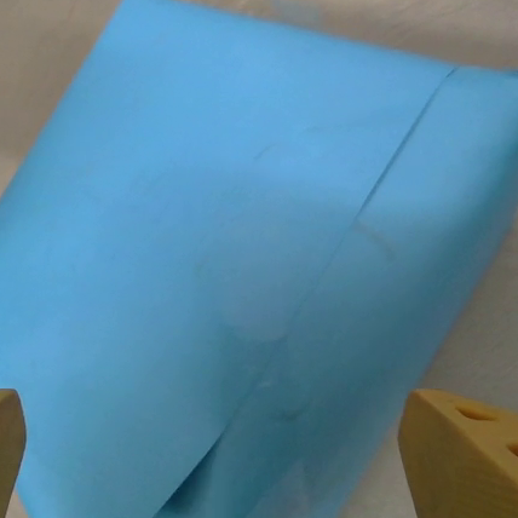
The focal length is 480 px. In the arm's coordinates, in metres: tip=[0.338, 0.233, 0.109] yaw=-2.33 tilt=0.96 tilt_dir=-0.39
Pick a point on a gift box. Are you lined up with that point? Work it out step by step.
Gift box: at (253, 218)
Going straight down, the gripper lands at: (247, 416)
Gap right in the picture: about 0.004 m
Gap up in the picture: about 0.048 m
Picture right, in the arm's axes = (cos(yaw), sin(yaw)) = (cos(-2.33), sin(-2.33)) = (-0.688, -0.725)
Picture up, in the arm's axes = (-sin(yaw), cos(yaw)) = (0.725, -0.688)
Move = gap right * picture right + gap up * picture up = 0.004 * (-0.688, -0.725) + 0.048 * (0.725, -0.688) = (0.032, -0.036) m
Target = tip + move = (0.338, 0.233) + (0.032, -0.036) = (0.370, 0.197) m
Length of the move = sqrt(0.032^2 + (-0.036)^2) = 0.048 m
Lined up (within 0.02 m)? 0.048 >= 0.02, so no
